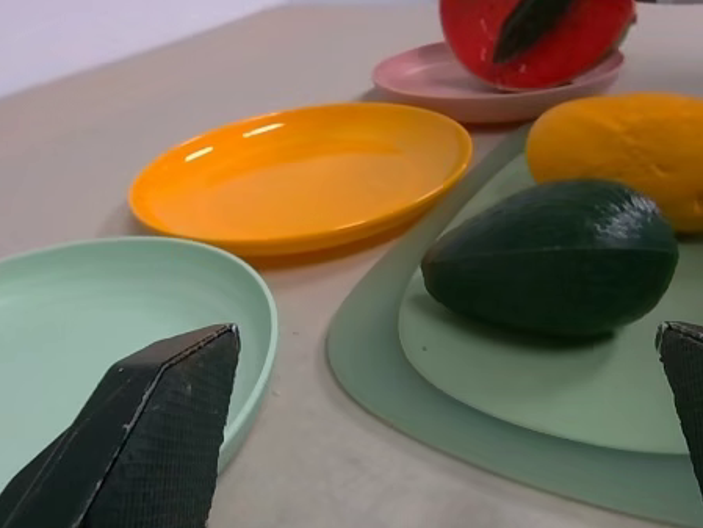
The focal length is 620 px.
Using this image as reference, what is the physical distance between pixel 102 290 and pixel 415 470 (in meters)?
0.18

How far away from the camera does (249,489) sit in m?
0.18

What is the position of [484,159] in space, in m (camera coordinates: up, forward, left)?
(0.062, 0.365, -0.079)

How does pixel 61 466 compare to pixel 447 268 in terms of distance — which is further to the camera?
pixel 447 268

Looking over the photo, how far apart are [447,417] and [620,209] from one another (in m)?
0.09

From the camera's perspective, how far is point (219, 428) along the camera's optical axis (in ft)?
0.30

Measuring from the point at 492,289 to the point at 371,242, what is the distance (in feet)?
0.33

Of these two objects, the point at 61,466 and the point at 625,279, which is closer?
the point at 61,466

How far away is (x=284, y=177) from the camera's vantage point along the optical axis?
1.248ft

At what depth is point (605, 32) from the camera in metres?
0.40

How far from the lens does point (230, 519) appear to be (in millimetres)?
175

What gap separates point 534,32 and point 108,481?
416 millimetres

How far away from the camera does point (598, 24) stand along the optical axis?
1.290ft

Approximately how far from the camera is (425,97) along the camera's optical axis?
417 millimetres

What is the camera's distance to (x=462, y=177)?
1.128ft

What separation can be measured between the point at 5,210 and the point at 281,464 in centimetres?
31.3

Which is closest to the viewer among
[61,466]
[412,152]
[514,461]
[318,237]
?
[61,466]

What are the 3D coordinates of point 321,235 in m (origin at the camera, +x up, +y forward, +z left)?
(0.013, 0.284, 0.013)

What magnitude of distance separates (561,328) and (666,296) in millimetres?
54

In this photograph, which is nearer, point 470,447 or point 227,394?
point 227,394

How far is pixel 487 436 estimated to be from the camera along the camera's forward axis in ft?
0.60

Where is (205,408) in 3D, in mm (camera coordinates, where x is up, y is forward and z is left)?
(-20, 87, 20)

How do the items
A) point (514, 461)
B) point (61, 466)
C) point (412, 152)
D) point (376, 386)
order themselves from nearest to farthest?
point (61, 466) → point (514, 461) → point (376, 386) → point (412, 152)
